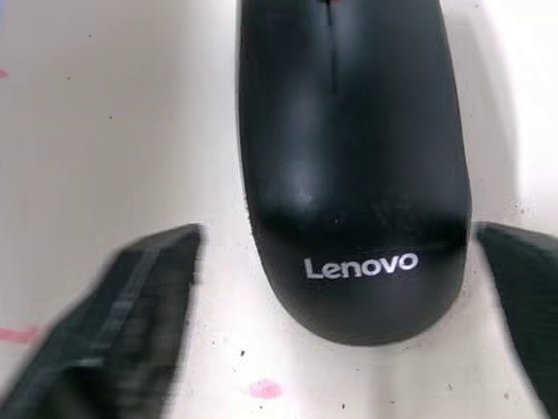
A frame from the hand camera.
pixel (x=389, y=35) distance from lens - 10.3 centimetres
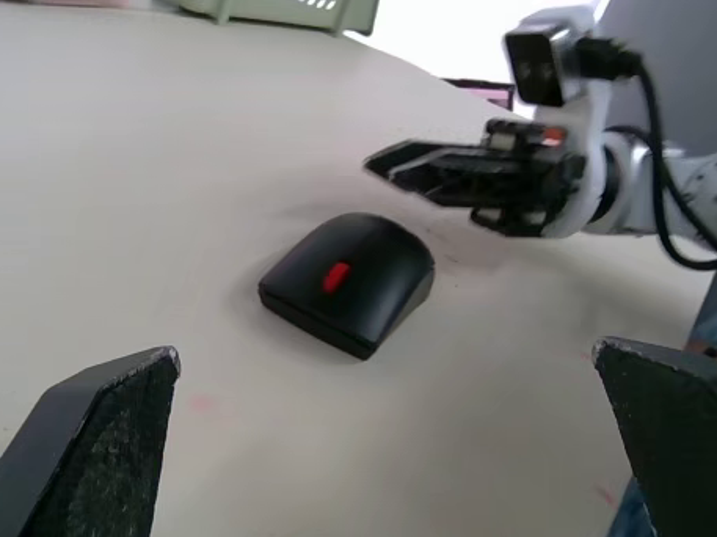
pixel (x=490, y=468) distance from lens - 21.6 centimetres
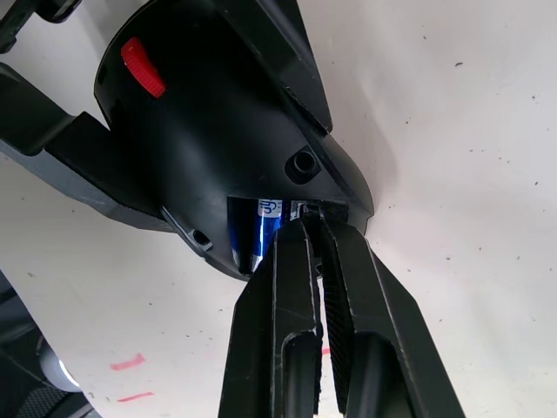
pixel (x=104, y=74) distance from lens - 10.0 centimetres
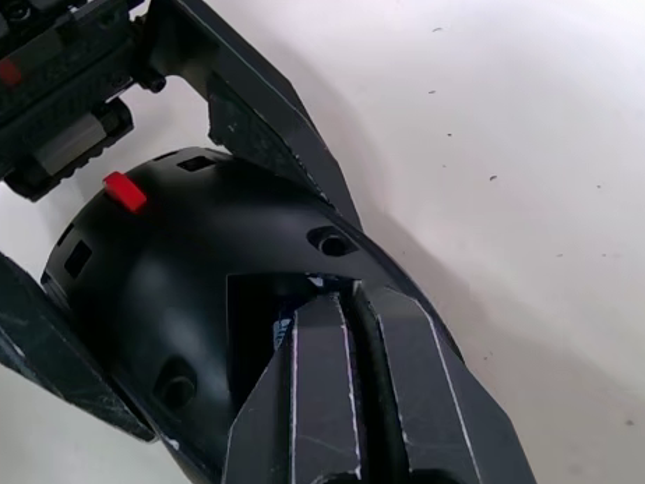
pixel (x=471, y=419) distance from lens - 6.2 centimetres
